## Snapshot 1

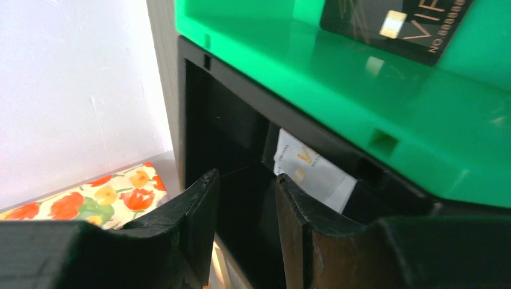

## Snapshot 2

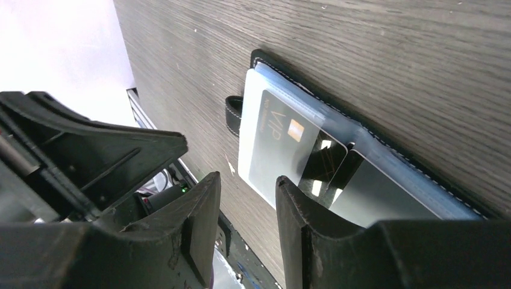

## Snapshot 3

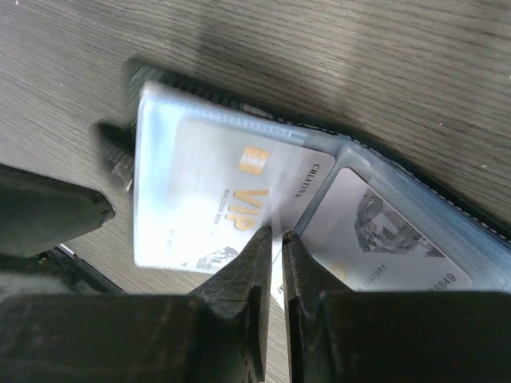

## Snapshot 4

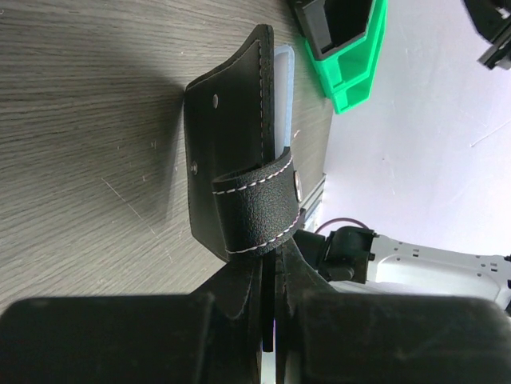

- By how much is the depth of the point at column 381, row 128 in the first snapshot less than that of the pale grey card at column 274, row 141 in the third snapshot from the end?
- 86 mm.
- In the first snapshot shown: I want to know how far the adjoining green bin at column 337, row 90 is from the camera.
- 72 mm.
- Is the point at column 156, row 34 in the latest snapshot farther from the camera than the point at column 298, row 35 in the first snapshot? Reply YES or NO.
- YES.
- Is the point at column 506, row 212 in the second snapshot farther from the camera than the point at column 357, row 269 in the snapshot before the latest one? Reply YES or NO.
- NO.
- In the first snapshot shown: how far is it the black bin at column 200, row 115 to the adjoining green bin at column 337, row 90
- 112 mm.
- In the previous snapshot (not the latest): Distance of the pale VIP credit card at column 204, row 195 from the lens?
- 137 mm.
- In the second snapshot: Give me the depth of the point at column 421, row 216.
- 98 mm.
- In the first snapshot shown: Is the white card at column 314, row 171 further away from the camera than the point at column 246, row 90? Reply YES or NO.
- YES.
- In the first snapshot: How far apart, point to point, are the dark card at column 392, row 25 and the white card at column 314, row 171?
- 104 mm.
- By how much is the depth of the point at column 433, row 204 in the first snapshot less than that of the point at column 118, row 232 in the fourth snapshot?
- 154 mm.
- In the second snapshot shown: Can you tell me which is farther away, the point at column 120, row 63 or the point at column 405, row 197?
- The point at column 120, row 63.
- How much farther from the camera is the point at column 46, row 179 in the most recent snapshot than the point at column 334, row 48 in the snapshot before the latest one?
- 51 mm.
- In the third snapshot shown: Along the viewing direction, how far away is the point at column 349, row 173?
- 113 mm.
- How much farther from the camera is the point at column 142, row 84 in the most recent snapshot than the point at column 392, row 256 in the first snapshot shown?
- 166 mm.
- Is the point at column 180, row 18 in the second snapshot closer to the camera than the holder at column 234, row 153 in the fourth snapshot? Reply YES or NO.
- NO.
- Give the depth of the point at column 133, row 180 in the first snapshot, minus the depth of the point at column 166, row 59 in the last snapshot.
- 182 mm.
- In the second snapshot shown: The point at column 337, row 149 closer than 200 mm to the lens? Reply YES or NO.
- YES.
